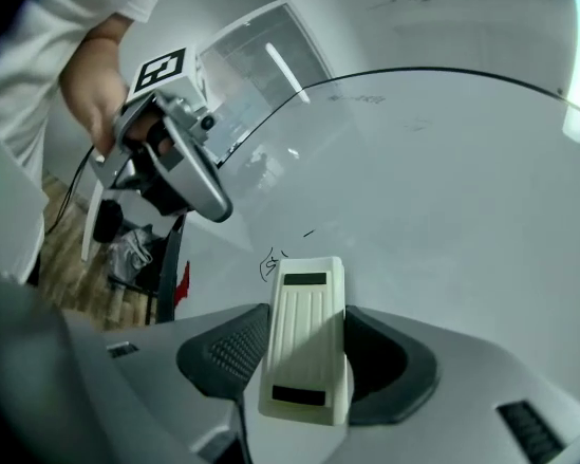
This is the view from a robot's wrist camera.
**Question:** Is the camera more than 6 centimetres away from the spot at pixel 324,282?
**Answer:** Yes

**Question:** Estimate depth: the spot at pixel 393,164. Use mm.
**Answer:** Approximately 157 millimetres

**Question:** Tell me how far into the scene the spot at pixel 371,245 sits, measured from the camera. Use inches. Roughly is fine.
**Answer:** Approximately 5 inches

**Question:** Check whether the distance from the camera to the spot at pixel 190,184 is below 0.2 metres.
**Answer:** Yes

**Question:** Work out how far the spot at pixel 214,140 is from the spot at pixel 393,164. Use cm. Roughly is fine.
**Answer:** Approximately 150 centimetres

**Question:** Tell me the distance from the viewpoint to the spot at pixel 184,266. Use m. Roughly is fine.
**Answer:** Approximately 0.43 metres

